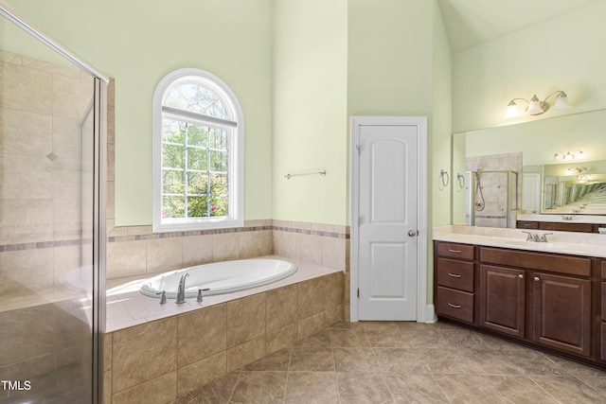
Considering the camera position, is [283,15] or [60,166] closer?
[60,166]

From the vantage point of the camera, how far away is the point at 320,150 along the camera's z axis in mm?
3189

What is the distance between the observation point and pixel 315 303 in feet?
8.93

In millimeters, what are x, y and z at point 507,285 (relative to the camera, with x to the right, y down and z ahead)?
(1688, 686, 2488)

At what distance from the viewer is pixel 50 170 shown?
4.13 feet

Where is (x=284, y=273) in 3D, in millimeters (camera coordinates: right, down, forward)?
(-165, 641, 2693)

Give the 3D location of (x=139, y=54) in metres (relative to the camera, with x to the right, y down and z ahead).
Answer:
(-1.48, -1.34, 2.74)

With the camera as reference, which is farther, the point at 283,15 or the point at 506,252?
the point at 283,15

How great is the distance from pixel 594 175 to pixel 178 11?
4026mm

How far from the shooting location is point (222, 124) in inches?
133

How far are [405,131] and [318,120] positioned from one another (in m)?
0.89

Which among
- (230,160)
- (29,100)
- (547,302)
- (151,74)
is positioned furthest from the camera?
(230,160)

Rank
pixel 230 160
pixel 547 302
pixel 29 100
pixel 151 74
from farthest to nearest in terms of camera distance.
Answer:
pixel 230 160 → pixel 151 74 → pixel 547 302 → pixel 29 100

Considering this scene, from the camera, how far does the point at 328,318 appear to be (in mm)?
2844

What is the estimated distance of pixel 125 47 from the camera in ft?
8.75

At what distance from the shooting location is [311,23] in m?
3.29

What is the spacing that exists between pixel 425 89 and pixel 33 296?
127 inches

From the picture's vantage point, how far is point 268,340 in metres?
2.33

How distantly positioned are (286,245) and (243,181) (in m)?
0.90

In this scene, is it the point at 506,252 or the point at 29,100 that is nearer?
the point at 29,100

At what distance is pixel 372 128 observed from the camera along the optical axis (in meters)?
2.95

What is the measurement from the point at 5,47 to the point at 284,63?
2796 mm

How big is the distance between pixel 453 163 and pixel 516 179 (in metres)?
0.60
